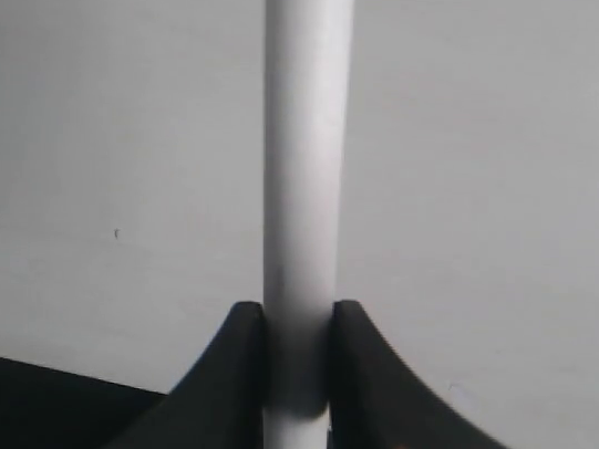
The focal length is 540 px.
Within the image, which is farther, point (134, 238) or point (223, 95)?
point (134, 238)

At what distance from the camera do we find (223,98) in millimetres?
203

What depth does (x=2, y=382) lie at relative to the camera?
0.28 meters

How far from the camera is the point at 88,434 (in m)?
0.29

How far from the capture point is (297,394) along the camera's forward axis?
10.8 cm

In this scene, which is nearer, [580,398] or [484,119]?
[484,119]

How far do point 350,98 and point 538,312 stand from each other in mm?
122

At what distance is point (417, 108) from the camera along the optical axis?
0.20 meters

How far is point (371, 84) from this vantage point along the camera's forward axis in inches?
7.75

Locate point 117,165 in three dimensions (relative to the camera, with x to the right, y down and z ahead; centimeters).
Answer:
(-7.4, -2.4, 22.0)

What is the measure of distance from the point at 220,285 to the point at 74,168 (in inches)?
3.09

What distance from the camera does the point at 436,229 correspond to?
0.726 feet

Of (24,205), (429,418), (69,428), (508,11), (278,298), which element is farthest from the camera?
(69,428)

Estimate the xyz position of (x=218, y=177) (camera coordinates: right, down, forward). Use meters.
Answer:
(-0.033, -0.019, 0.219)

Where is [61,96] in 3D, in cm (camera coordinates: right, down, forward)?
(-9.2, -4.9, 20.9)

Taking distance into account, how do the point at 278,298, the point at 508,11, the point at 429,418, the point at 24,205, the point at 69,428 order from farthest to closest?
the point at 69,428 > the point at 24,205 > the point at 508,11 > the point at 278,298 > the point at 429,418

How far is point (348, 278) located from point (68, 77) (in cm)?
13.7

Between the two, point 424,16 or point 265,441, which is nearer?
point 265,441

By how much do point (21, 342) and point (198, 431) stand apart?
0.758 feet

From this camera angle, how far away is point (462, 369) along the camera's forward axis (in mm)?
252

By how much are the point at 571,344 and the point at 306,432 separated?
0.567ft

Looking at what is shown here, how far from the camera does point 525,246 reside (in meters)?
0.22

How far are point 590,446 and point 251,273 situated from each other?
0.18m
